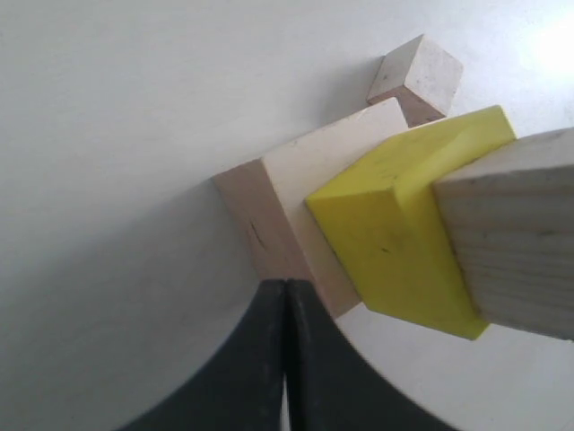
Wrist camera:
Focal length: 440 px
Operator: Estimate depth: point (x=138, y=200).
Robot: 240 mm
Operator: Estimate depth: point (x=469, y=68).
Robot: 348 mm
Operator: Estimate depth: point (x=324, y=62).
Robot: 294 mm
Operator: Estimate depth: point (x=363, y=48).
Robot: 308 mm
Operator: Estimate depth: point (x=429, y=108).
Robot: 282 mm
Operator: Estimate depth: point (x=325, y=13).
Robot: 297 mm
